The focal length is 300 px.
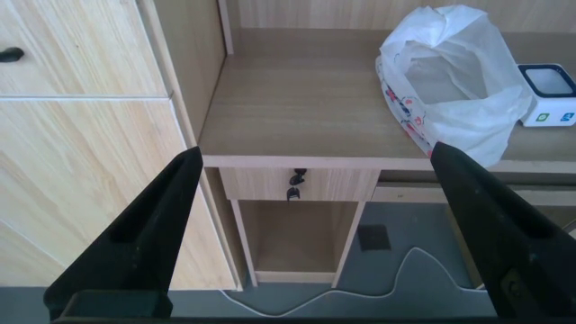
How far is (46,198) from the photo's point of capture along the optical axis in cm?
62.0

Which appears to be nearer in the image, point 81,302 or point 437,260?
point 81,302

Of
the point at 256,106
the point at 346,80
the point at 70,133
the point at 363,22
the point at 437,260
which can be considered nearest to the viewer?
the point at 70,133

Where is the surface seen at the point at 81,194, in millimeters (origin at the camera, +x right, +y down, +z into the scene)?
(-414, 54, 600)

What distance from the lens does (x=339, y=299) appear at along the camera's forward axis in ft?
3.318

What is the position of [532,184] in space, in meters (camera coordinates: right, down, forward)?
(0.479, 0.033, 0.571)

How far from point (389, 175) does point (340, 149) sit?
0.130 metres

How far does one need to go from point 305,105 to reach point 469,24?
357mm

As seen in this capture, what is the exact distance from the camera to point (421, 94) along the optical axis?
1.969ft

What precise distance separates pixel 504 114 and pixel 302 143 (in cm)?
28.9

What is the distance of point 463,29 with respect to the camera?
576 millimetres

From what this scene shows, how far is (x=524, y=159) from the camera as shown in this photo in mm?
486

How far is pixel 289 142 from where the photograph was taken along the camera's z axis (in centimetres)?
50.6

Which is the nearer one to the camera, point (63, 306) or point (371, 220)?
point (63, 306)

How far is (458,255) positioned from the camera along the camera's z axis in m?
1.112

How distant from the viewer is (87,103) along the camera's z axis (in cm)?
41.7

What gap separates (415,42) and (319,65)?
0.198 meters

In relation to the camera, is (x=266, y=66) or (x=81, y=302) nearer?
(x=81, y=302)

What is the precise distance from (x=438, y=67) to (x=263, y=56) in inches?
15.35

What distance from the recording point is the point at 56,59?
368mm

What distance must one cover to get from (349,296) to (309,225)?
27.8 centimetres

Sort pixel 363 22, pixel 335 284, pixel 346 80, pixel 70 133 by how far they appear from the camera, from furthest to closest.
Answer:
pixel 335 284
pixel 363 22
pixel 346 80
pixel 70 133

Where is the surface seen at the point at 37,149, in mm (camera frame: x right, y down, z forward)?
(-417, -31, 498)
